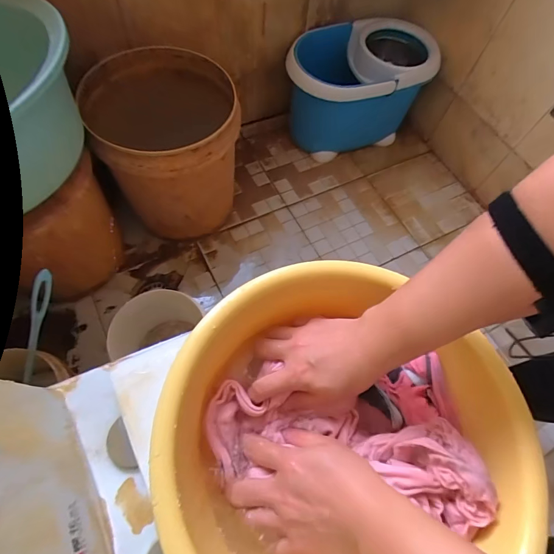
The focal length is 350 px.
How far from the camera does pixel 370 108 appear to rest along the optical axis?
1.020 metres

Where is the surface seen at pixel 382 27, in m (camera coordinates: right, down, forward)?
(0.318, -0.749, 1.061)

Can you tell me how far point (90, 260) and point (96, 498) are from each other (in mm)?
537

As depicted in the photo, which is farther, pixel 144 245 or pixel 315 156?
pixel 315 156

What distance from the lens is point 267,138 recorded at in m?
1.200

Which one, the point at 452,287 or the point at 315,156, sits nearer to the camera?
the point at 452,287

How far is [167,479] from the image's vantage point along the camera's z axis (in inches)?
11.30

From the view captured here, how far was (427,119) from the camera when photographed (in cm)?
118.8

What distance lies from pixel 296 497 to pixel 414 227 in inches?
38.36

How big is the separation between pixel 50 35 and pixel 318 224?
2.453 ft

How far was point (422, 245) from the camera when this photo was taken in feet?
3.602

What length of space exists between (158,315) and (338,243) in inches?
21.73

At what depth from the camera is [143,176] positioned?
0.720 metres

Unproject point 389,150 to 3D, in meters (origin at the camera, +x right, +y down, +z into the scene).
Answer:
(0.400, -0.447, 1.249)

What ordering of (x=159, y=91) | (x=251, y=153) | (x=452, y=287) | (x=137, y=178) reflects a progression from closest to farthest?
(x=452, y=287) < (x=137, y=178) < (x=159, y=91) < (x=251, y=153)

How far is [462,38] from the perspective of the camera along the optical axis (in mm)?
973

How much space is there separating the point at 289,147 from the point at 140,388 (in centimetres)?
97.5

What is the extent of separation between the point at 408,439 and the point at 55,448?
1.214ft

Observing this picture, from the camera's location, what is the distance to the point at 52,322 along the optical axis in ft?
2.780

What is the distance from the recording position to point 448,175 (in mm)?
1204

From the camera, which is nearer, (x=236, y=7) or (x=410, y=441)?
(x=410, y=441)

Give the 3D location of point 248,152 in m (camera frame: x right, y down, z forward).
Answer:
(-0.094, -0.412, 1.169)

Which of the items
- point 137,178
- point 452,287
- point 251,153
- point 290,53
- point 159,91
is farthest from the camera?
point 251,153
